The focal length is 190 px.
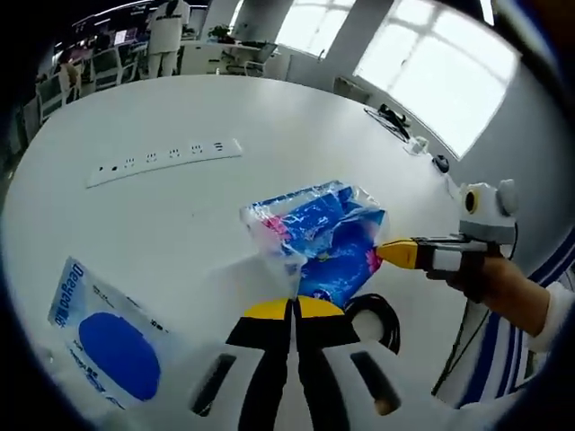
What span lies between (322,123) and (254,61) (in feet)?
8.93

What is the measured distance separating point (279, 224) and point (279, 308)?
2.30 inches

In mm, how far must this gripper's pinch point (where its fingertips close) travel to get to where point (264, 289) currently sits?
85

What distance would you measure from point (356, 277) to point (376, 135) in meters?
0.80

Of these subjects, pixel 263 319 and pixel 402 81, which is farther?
pixel 402 81

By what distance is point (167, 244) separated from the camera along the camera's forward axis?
0.18 metres

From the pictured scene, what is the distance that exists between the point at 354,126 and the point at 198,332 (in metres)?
0.80

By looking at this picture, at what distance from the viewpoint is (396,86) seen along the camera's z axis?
1.66 metres

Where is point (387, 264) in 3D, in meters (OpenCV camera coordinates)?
(0.162, 0.087, 0.288)

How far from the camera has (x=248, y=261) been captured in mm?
209

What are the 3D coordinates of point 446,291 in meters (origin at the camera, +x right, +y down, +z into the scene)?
(0.363, 0.184, 0.308)

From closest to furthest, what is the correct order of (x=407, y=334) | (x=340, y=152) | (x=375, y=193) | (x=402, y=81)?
(x=407, y=334) → (x=375, y=193) → (x=340, y=152) → (x=402, y=81)

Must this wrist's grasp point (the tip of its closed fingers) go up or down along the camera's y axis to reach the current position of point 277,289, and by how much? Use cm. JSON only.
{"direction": "down", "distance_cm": 3.5}

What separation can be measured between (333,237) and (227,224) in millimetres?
139

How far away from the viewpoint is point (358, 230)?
0.565 ft

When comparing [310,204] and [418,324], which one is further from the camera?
[418,324]

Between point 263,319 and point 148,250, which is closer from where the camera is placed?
point 263,319

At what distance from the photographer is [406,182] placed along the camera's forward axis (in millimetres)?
546

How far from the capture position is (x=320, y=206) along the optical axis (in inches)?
6.33

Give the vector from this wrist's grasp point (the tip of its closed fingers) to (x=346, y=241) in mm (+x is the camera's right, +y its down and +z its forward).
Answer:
(49, -26, 36)

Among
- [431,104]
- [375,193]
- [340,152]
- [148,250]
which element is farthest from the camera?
[431,104]

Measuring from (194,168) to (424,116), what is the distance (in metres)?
2.33

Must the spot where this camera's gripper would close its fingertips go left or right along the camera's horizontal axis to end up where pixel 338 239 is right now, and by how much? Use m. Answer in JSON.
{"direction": "right", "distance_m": 0.040}

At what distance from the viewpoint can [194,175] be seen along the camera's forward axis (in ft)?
0.83

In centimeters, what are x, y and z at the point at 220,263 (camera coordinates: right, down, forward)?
(-8.1, 5.6, 19.5)

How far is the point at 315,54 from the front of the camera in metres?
2.38

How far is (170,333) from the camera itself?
0.12m
